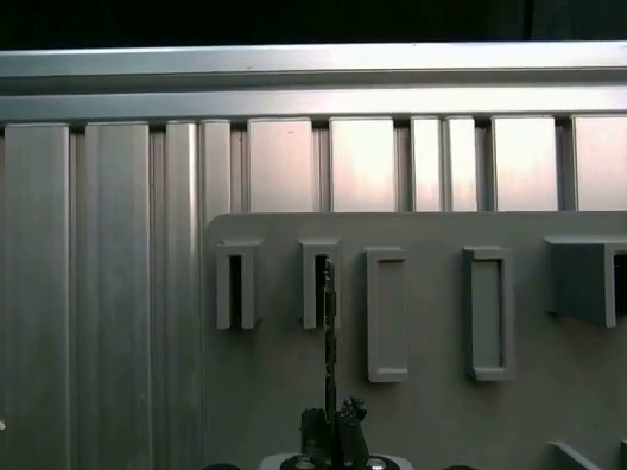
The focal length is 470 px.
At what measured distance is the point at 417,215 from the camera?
221 millimetres

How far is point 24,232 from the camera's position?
219mm

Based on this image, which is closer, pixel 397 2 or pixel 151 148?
pixel 151 148

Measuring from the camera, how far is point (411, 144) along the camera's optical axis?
22.9 cm

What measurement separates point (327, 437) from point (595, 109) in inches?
7.97

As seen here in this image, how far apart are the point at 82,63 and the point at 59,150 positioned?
43 millimetres

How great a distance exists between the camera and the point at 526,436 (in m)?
0.224

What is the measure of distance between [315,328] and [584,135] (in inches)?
6.34

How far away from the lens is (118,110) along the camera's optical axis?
0.221 metres

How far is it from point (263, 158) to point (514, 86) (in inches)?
5.05

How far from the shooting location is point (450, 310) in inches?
8.73

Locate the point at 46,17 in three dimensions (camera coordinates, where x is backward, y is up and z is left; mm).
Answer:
(-1008, 486, 594)

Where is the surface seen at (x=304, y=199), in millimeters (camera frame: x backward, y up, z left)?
(-225, 17, 4)

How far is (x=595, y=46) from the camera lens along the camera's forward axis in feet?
0.761

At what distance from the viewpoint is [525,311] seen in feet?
0.735

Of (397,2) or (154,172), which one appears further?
(397,2)

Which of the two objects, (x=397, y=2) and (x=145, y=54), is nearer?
(x=145, y=54)

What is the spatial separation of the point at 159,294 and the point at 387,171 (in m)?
0.124

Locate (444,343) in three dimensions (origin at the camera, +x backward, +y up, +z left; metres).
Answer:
(-0.222, -0.050, -0.061)

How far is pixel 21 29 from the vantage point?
3.301ft

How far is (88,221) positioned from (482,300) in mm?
187
